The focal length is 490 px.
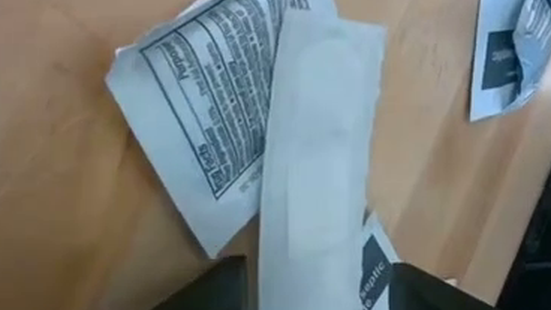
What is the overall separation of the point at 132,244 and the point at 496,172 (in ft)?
0.573

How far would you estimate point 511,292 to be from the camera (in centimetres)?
26.9

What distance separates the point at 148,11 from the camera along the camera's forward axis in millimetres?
79

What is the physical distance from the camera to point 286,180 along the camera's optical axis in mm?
109

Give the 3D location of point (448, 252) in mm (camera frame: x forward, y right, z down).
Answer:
(192, 69, 39)

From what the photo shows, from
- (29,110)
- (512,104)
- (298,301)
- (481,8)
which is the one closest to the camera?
(29,110)

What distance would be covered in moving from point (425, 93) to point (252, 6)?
78 mm

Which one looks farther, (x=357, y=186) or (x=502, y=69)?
(x=502, y=69)

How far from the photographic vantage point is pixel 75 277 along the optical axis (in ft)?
0.256

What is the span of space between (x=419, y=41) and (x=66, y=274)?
11.0 cm

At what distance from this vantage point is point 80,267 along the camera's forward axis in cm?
7.8

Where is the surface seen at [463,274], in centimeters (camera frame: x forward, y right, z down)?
(21.0, 8.2, 5.3)

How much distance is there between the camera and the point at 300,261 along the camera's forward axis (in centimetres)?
11.6

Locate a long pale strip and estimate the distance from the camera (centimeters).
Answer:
(309,208), 11.6 centimeters

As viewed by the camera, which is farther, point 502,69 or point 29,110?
point 502,69

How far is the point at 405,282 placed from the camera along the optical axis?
94 mm

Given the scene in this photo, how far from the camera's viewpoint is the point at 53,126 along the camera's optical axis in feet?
0.233

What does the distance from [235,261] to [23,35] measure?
0.059 m
